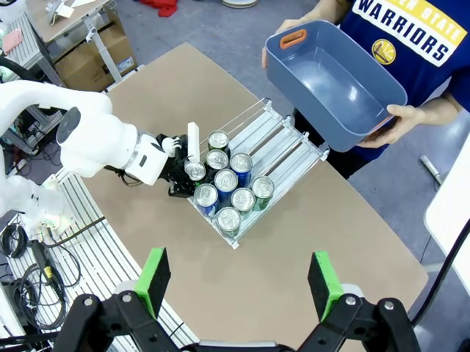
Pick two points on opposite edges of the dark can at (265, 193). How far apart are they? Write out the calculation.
Real span ≈ 4.0 cm
Endpoints: (254, 193), (272, 193)
Span in pixels = 272 - 254 = 18 px
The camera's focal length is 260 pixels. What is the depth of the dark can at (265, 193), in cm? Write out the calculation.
Distance from the camera = focal length × real span / span in pixels = 260 × 4.0 / 18 = 57.8 cm
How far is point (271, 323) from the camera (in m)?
0.607
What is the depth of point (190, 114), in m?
0.803
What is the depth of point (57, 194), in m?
0.811
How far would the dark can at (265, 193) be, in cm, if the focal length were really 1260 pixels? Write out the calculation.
Distance from the camera = focal length × real span / span in pixels = 1260 × 4.0 / 18 = 280.0 cm
